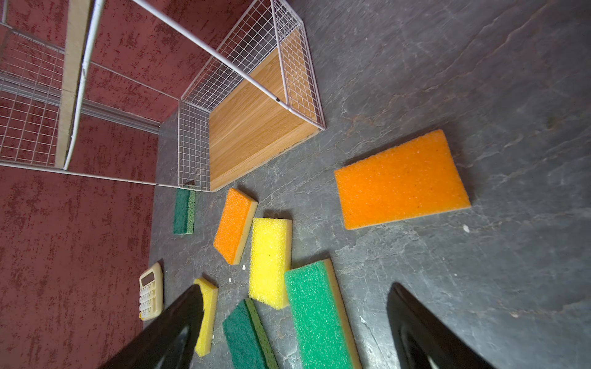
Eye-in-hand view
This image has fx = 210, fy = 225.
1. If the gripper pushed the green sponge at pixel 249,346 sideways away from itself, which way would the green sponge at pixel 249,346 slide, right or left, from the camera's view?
left
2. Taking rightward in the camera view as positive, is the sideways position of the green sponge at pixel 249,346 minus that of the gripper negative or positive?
negative
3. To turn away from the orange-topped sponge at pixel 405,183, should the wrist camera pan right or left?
left
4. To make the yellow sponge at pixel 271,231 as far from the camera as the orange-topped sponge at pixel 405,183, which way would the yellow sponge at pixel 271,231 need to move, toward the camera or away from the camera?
toward the camera
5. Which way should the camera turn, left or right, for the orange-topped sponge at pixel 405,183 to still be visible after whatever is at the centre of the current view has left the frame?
right
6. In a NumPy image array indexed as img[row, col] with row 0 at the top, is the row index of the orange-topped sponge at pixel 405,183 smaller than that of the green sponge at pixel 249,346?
yes
